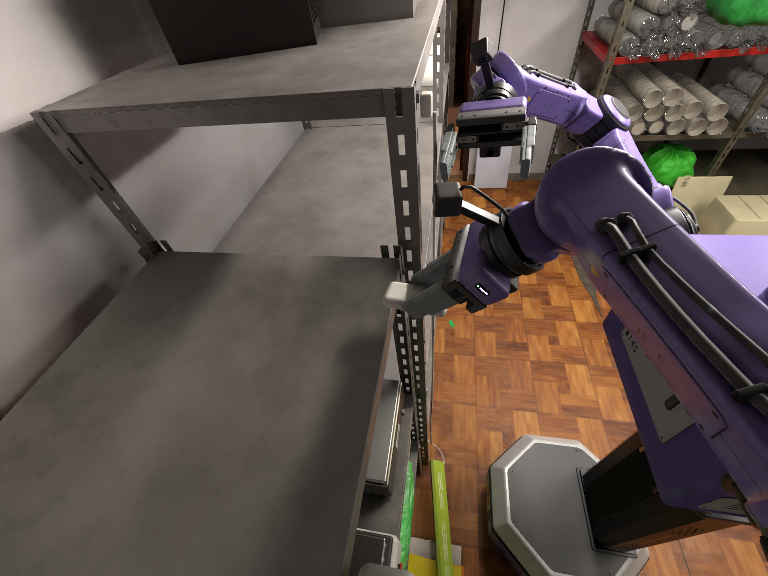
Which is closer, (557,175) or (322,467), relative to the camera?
(557,175)

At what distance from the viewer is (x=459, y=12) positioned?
415.8cm

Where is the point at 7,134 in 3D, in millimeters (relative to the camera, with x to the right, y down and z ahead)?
(-601, -245, 532)

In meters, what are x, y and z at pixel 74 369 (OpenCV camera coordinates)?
(-0.456, 0.120, 0.491)

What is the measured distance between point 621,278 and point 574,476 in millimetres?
1344

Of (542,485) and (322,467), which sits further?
(542,485)

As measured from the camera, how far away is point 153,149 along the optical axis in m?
0.791

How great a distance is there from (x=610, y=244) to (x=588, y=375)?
1.825 metres

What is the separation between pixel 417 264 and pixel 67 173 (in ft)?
2.195

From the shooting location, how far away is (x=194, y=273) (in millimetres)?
612

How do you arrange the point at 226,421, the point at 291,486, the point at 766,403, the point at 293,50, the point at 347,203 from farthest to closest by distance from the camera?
1. the point at 347,203
2. the point at 293,50
3. the point at 226,421
4. the point at 291,486
5. the point at 766,403

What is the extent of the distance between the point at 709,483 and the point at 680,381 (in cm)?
35.7

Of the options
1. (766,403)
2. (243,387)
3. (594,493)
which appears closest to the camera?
(766,403)

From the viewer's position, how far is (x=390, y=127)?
0.433 meters

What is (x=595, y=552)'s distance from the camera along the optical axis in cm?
107.6

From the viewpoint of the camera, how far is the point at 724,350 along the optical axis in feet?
0.562

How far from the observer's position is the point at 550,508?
3.827ft

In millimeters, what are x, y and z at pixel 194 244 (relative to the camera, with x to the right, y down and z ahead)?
(-530, -122, 932)

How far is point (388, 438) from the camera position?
77.4cm

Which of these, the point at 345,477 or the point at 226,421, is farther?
the point at 226,421

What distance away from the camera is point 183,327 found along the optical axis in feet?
1.720

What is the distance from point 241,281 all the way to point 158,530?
35.6cm

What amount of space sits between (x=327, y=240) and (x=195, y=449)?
1.922 ft
